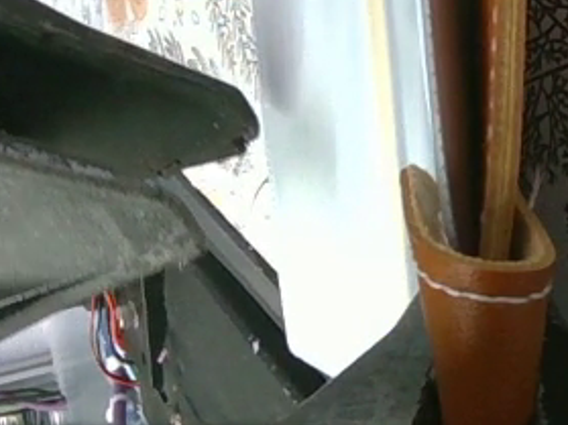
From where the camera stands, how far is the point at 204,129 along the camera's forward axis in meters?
0.20

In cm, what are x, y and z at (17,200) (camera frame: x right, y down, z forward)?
(-4.5, -0.2, 16.8)

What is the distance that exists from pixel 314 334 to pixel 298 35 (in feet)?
0.23

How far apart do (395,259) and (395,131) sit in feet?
0.09

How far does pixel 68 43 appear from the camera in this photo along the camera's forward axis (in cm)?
19.6

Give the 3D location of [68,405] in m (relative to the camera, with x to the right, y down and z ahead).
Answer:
(-0.168, 0.157, 0.785)

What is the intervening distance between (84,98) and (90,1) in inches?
10.24

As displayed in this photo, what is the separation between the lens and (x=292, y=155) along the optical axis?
198 millimetres

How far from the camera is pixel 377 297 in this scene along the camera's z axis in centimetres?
17.7

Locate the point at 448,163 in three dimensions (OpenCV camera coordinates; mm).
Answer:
(18, -5, 96)

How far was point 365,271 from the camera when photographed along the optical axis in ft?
0.59

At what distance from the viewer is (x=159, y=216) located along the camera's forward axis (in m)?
0.17

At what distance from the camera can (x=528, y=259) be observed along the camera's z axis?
88 millimetres

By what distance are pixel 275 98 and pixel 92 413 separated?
51.4 centimetres

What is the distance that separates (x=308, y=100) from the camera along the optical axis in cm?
18.4

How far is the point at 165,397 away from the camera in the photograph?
1.362 ft

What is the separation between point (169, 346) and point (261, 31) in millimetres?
223
